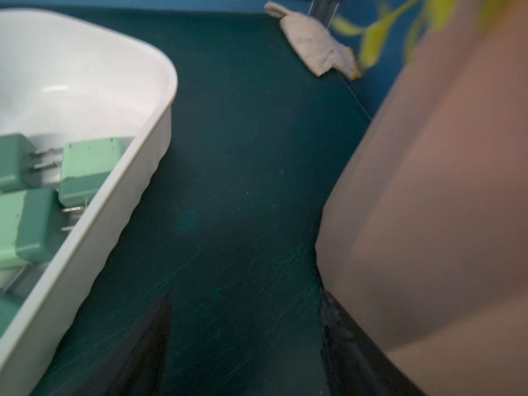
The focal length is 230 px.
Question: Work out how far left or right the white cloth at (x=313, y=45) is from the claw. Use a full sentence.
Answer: I need to move sideways to line up with the white cloth at (x=313, y=45), and the move is 10.1 cm to the right.

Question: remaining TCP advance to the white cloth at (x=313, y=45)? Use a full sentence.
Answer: The fingertips would come level with the white cloth at (x=313, y=45) after a forward move of 32.7 cm.

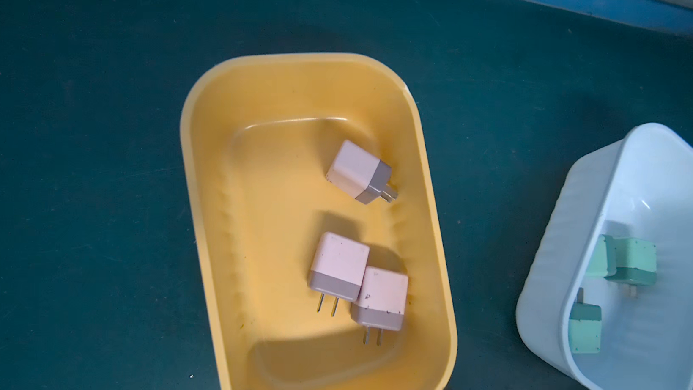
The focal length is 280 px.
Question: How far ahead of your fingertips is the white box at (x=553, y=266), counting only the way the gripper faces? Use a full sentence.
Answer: In the gripper's forward direction, the gap from the tips to the white box at (x=553, y=266) measures 15.7 cm.

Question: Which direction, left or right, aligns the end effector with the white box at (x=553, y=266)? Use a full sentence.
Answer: The white box at (x=553, y=266) lies to the gripper's right.

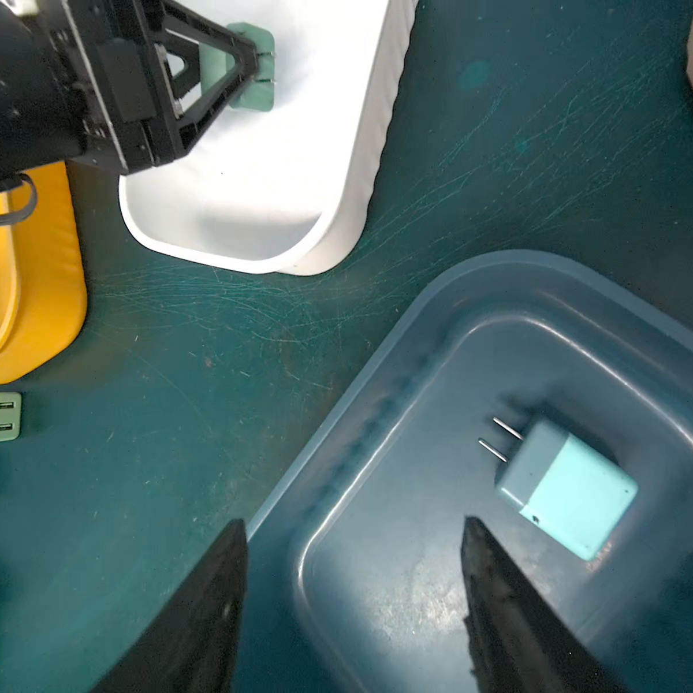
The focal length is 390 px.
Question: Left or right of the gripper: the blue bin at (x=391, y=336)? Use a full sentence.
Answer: The blue bin at (x=391, y=336) lies to the gripper's right.

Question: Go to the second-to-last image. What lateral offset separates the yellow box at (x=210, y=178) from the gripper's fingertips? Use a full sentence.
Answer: The horizontal offset in the image from the tool tip to the yellow box at (x=210, y=178) is 9.7 cm to the left.

